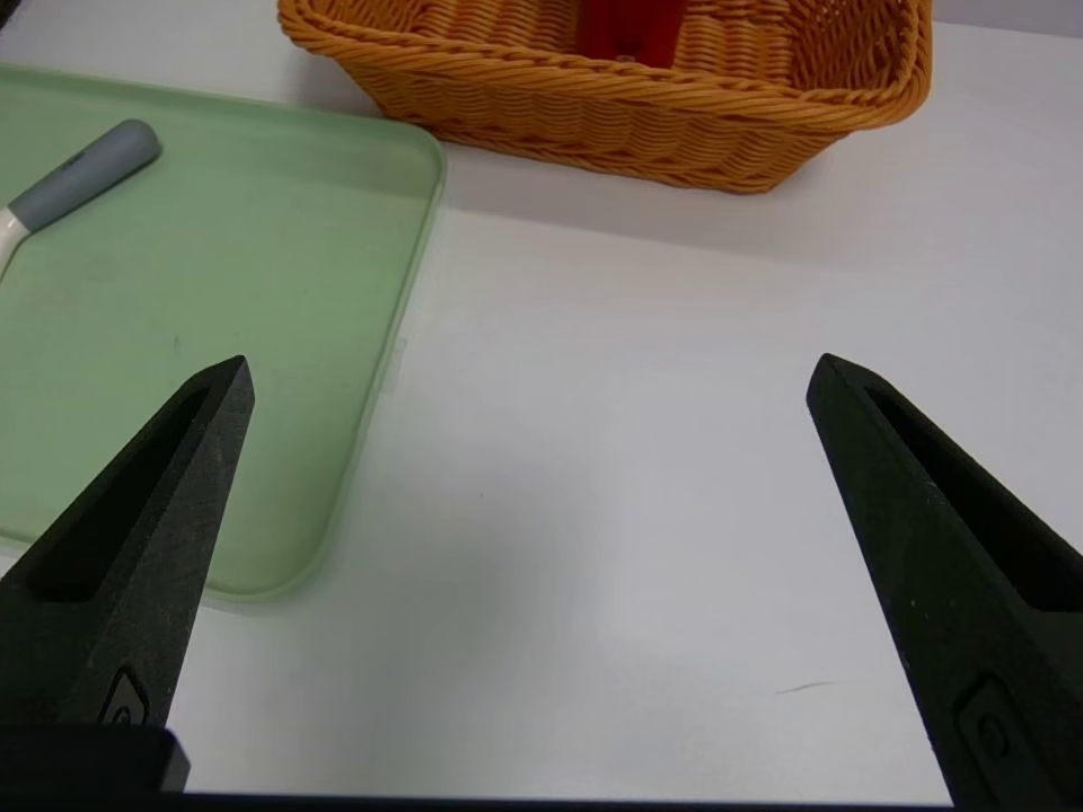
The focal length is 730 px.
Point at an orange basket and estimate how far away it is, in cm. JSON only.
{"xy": [617, 114], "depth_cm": 34.5}
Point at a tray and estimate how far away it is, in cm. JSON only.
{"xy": [187, 337], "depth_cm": 36.0}
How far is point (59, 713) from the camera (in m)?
0.06
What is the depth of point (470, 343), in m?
0.36
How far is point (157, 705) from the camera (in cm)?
8.1
